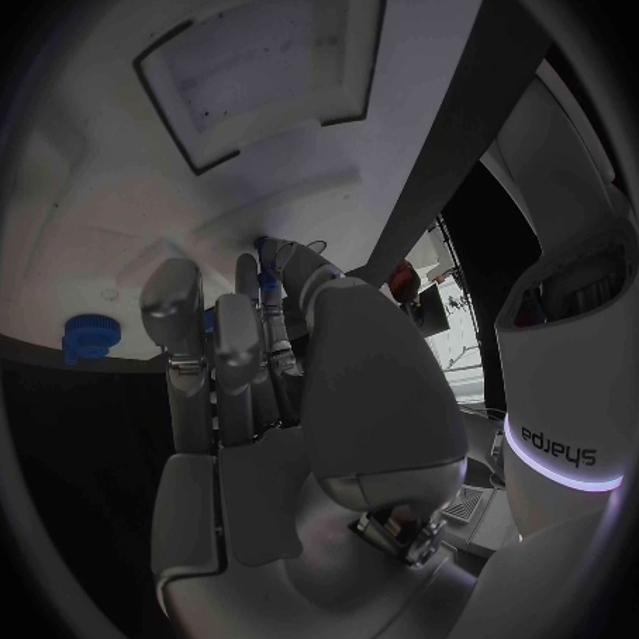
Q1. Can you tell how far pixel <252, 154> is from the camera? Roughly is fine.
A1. about 7 centimeters

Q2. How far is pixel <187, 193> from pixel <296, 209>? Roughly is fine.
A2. about 6 centimeters

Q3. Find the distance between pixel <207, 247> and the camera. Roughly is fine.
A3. about 11 centimeters

